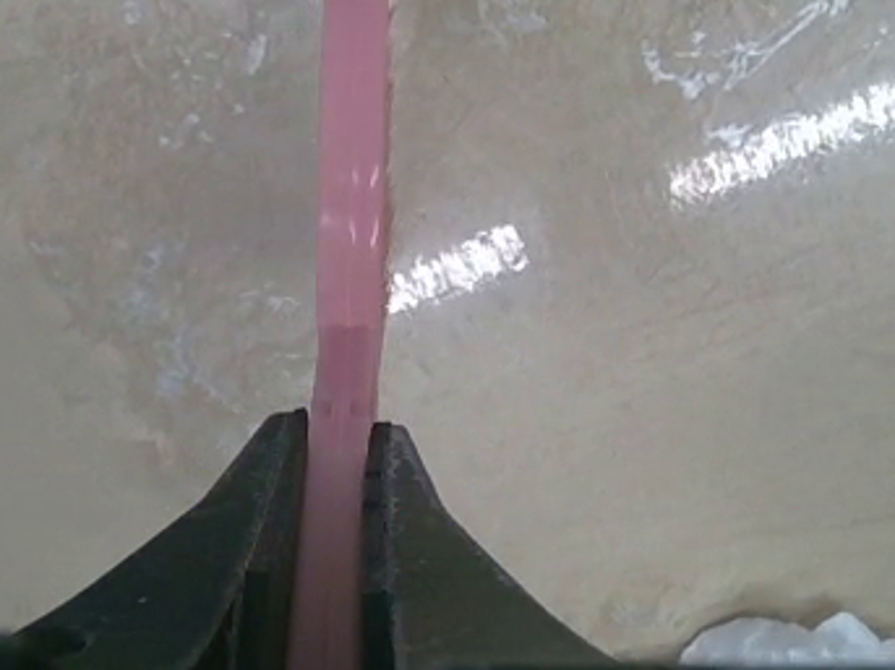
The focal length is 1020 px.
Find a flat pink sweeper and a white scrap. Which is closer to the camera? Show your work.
Flat pink sweeper: pixel (356, 157), depth ≈ 14.8 cm
White scrap: pixel (768, 637), depth ≈ 34.0 cm
Compare the depths: 14.8 < 34.0
Closer: flat pink sweeper
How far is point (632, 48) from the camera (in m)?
0.280
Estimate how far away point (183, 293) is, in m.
0.316
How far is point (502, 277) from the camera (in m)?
0.307
